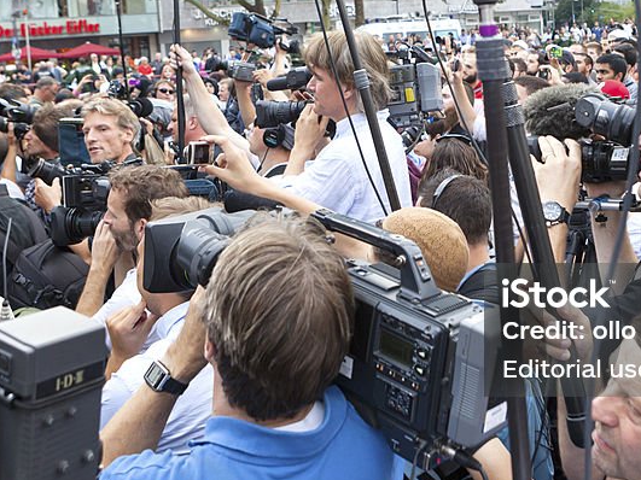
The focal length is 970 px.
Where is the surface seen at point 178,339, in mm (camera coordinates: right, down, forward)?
(-303, 211, 2092)

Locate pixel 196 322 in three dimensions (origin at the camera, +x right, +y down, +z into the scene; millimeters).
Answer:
(-258, 171, 2039)

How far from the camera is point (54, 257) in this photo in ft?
14.4

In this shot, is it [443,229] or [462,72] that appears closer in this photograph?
[443,229]

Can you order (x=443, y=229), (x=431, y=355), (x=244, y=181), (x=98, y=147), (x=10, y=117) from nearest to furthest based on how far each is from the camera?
(x=431, y=355), (x=443, y=229), (x=244, y=181), (x=98, y=147), (x=10, y=117)

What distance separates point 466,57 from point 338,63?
482cm

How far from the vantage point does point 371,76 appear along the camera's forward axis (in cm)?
409

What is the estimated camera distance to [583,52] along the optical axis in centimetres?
1502

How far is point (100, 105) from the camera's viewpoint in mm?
5350

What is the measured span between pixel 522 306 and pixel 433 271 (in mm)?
786

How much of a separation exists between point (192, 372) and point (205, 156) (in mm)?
2910

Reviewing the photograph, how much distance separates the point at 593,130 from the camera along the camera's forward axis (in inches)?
110

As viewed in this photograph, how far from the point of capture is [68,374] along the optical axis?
1.40 m

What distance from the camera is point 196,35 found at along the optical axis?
183 feet

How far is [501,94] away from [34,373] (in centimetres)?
86

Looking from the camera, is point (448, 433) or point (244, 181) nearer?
point (448, 433)

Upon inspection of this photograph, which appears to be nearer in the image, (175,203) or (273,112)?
(175,203)

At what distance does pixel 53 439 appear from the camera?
1.43 m

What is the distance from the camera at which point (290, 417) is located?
1897 millimetres

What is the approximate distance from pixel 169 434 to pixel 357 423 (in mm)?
587

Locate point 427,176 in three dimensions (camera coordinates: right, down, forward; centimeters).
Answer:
(51, -30, 454)

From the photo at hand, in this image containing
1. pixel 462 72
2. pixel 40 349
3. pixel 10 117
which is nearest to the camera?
pixel 40 349

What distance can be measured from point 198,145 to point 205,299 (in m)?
3.14
